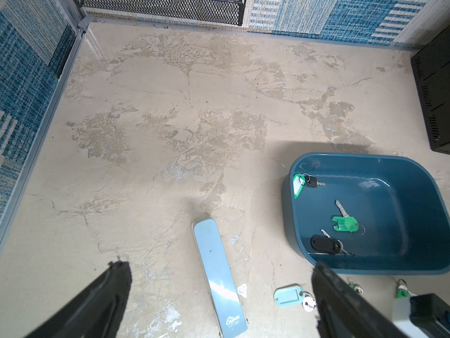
### Would the hand remain short of the green tag at (299, 181) following a 100 millimeters forward move along its axis? Answer yes or no.
Yes

### Which way, and how far, should the hand shift sideways to be centered on the long pale blue case at (232, 320)?
Right by 14 millimeters

### Report the depth value at the long pale blue case at (232, 320).
Approximately 232 millimeters

